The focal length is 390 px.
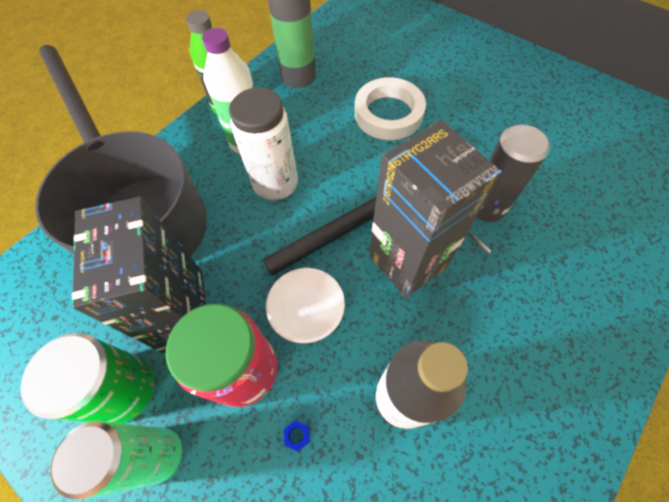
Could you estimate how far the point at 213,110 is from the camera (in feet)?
2.08

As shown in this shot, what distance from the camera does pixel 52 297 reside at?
49.9cm

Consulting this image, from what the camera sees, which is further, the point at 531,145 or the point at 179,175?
the point at 179,175

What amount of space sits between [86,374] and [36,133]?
1.85 m

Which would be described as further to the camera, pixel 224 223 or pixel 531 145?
pixel 224 223

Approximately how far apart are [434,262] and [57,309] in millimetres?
467

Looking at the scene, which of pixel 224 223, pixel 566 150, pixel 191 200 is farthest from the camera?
pixel 566 150

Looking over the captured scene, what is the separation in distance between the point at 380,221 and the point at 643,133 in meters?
0.49

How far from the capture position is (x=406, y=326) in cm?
47.1

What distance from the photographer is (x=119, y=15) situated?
2075 mm

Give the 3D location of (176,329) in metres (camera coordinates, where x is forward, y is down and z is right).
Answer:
(0.347, 0.069, -0.140)

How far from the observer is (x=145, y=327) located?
0.38m

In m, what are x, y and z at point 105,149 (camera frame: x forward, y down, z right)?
(0.508, -0.132, -0.297)

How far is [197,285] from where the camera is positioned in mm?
470

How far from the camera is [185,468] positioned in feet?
1.34

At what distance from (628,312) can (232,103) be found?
533 millimetres

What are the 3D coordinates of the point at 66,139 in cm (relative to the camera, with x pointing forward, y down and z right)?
(169.3, -48.5, -115.8)

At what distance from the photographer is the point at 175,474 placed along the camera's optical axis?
40.8cm

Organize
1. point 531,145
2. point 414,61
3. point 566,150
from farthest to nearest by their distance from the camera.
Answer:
point 414,61 → point 566,150 → point 531,145

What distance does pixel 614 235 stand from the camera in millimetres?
520

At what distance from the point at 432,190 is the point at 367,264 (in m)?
0.21

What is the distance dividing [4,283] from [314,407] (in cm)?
43.4

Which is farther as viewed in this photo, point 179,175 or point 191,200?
point 179,175
